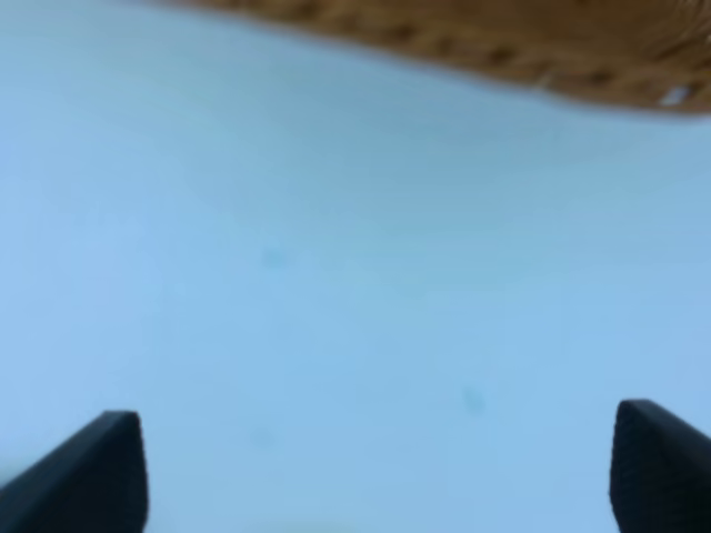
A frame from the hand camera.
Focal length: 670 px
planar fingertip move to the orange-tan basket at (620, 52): right by 9.3 centimetres / up by 5.1 centimetres
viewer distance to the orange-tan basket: 23.7 centimetres
